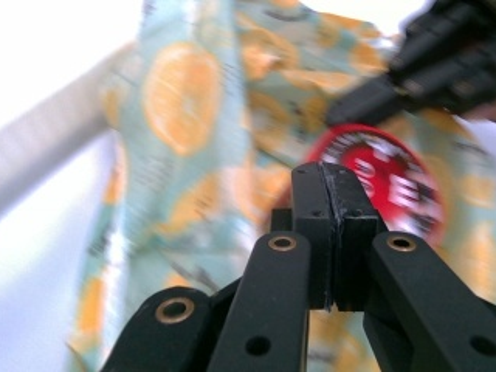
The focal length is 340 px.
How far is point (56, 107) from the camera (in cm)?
15.9
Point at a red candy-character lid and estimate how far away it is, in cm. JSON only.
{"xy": [391, 182], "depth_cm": 14.3}
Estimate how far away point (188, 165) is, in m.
0.15
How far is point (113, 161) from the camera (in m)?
0.18
